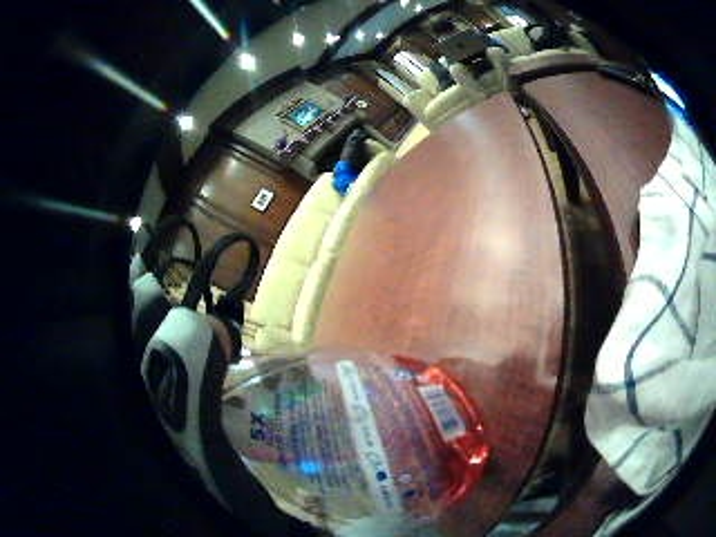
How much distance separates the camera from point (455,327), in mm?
133 millimeters.
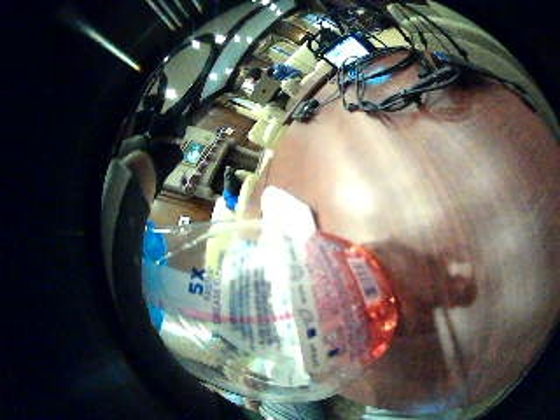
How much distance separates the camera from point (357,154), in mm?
169 millimeters.
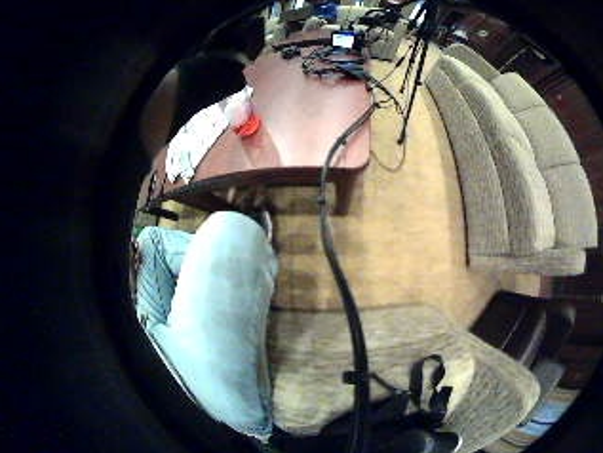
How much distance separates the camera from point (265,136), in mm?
305 millimeters.
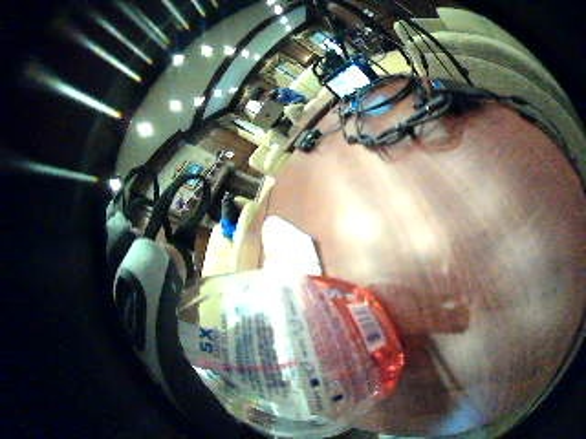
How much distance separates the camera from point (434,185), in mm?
119 millimeters.
